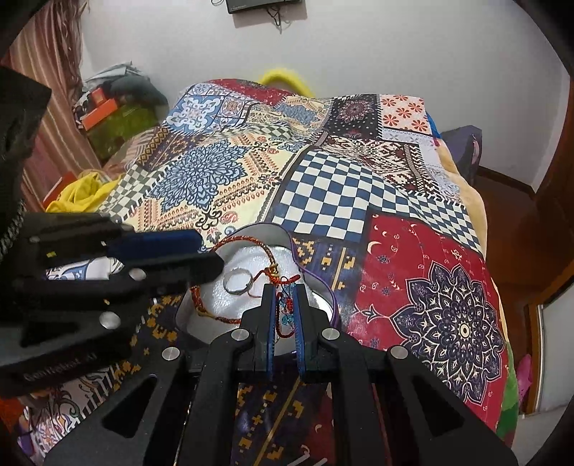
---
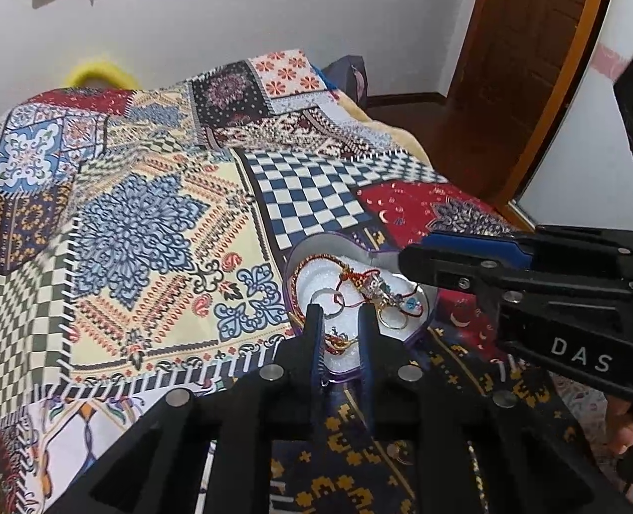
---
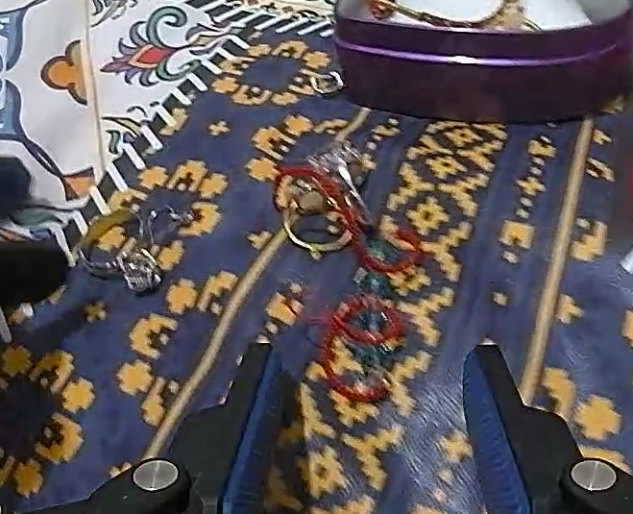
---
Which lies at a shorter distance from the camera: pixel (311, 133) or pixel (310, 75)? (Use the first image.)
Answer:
It looks like pixel (311, 133) is nearer.
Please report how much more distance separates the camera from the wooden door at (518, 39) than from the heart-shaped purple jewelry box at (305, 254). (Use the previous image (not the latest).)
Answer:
Looks like 35.8in.
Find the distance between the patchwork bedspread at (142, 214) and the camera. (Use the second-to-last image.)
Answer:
Around 9.0in.
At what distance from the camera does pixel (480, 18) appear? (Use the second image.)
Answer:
It's roughly 49.4in from the lens.
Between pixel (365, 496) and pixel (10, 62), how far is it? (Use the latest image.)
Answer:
Estimated: 8.1in.
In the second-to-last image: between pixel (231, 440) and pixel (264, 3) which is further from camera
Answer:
Pixel (264, 3) is the farther one.
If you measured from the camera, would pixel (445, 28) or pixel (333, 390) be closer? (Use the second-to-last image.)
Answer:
Pixel (333, 390) is closest.
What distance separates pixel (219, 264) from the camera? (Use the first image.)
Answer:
Roughly 4.5in from the viewpoint.
